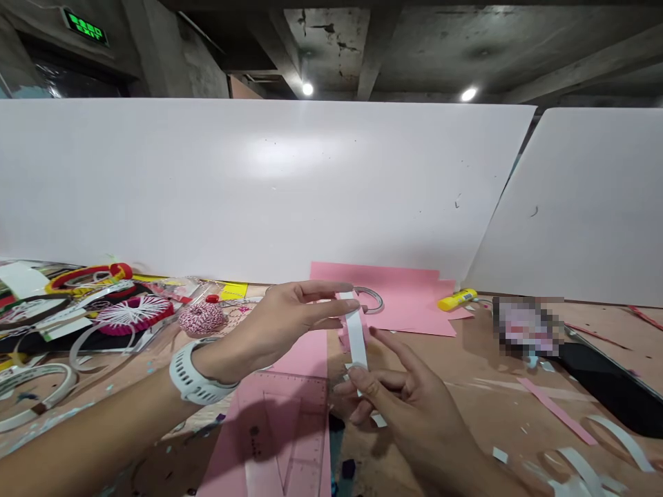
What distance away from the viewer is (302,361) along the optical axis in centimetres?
34.5

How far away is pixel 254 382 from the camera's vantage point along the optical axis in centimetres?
30.3

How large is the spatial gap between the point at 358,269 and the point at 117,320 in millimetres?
488

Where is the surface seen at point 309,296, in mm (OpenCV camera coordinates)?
(-28, 81, 272)

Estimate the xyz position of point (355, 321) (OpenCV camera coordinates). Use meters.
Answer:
(0.025, 0.102, 0.231)

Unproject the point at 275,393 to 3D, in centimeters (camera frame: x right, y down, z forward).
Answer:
(-7.8, 26.3, 29.2)

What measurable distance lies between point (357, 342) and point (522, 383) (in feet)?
1.06

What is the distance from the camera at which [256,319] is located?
0.633 feet

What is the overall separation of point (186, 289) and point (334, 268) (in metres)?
0.35

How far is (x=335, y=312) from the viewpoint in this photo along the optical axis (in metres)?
0.22

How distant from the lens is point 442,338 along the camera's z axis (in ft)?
1.39

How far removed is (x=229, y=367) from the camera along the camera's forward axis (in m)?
0.18

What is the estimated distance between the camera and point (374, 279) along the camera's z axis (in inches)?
20.93

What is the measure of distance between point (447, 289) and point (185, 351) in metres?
0.54

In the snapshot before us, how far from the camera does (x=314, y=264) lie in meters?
0.53

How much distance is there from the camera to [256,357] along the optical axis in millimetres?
183

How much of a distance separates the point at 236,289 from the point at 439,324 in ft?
1.51
